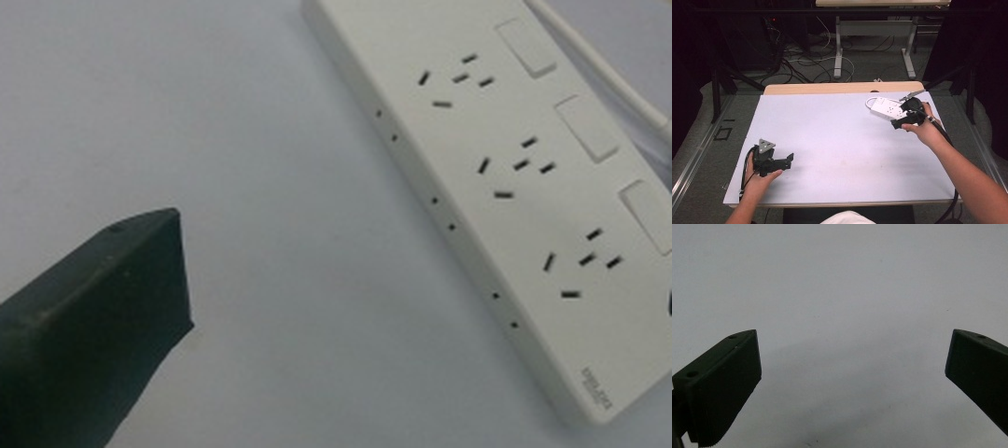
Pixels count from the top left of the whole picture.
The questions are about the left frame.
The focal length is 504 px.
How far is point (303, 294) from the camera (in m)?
0.193
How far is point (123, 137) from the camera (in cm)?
20.3
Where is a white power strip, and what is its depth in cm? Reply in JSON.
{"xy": [492, 162], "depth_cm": 19.8}
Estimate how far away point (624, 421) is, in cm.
19.6
